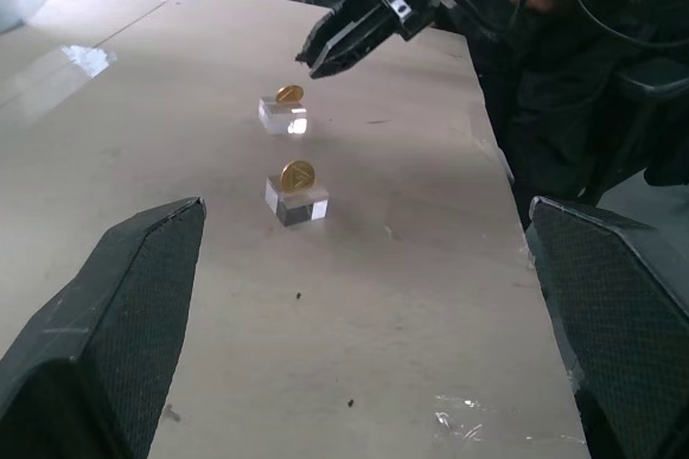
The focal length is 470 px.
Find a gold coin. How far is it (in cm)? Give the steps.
Location: (298, 176)
Endpoints: (294, 162), (300, 190)
Apparent size = sqrt((300 - 294)^2 + (190 - 162)^2) = 29 px
True size: about 1.6 cm
Distance from the camera = focal length * true size / apparent size = 470 * 1.6 / 29 = 25.9 cm
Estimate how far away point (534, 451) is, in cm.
18.2
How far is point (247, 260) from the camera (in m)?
0.243
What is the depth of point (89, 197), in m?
0.266
